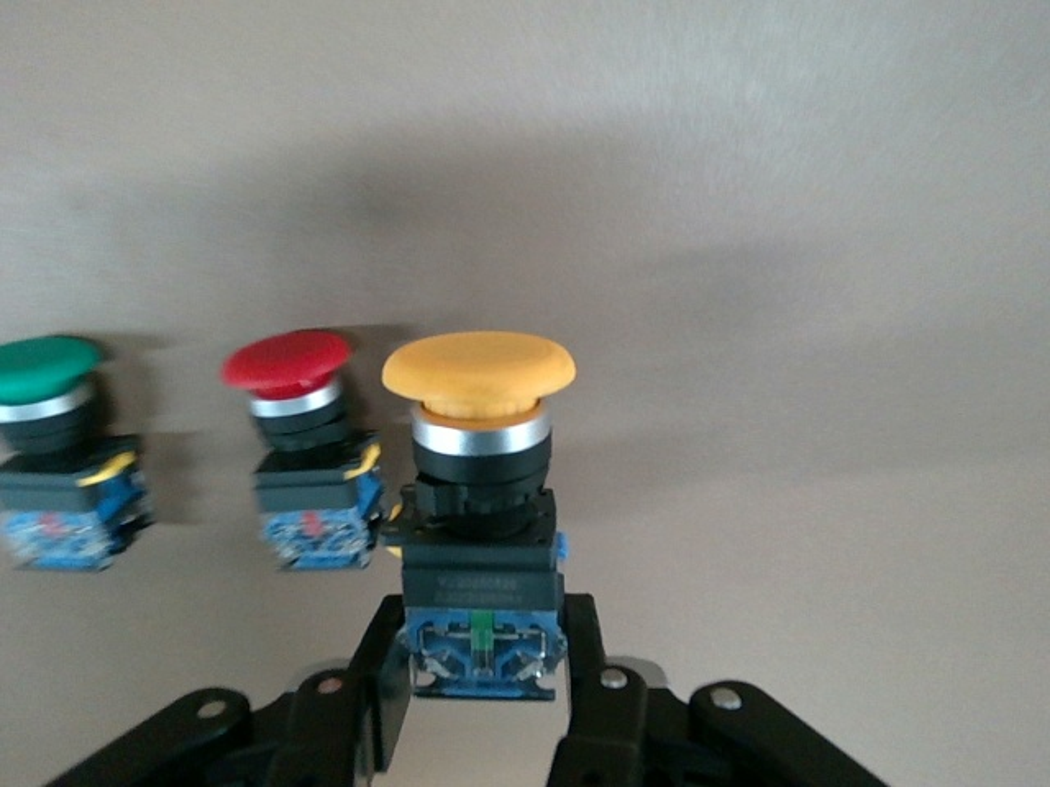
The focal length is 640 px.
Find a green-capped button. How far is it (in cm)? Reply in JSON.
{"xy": [41, 368], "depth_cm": 20.3}
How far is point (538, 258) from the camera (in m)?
0.208
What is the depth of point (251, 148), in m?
0.199
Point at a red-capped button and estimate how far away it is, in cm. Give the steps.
Location: (292, 364)
Edges: (224, 380), (350, 352)
Size in the image = sqrt((350 - 224)^2 + (380 - 352)^2) = 129 px
Real size: about 3.9 cm
Depth = focal length * real size / size in the image = 640 * 3.9 / 129 = 19.3 cm
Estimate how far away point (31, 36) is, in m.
0.190
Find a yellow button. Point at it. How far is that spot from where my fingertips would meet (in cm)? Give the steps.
Where the fingertips would meet: pixel (486, 627), depth: about 16.4 cm
Yellow button: pixel (479, 376), depth: about 12.8 cm
Ahead = object depth - fingertip depth = 12.8 - 16.4 = -3.6 cm
Right of the fingertips: about 0.1 cm
Down from the fingertips: about -6.4 cm
Total distance = sqrt(ahead^2 + right^2 + down^2) = sqrt((-3.6)^2 + 0.1^2 + (-6.4)^2) = 7.3 cm
